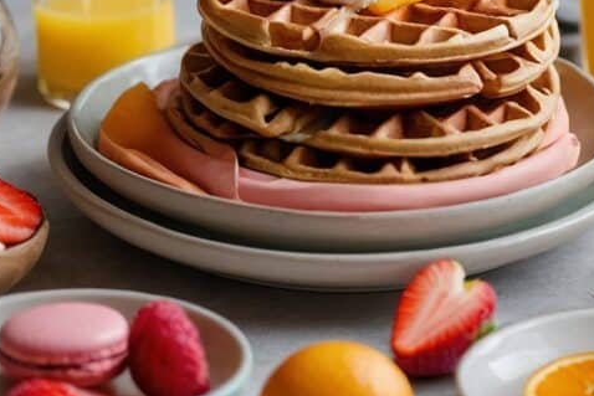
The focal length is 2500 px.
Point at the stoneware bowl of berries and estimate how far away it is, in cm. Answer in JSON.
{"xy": [75, 382], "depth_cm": 95.7}
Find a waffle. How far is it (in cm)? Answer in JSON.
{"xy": [360, 124], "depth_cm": 112.8}
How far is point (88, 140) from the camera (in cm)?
121.9
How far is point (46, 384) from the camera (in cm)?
94.1
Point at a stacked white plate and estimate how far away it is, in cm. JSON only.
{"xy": [332, 231], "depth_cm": 108.5}
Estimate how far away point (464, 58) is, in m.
1.126
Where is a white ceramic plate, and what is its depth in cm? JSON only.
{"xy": [343, 265], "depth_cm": 107.2}
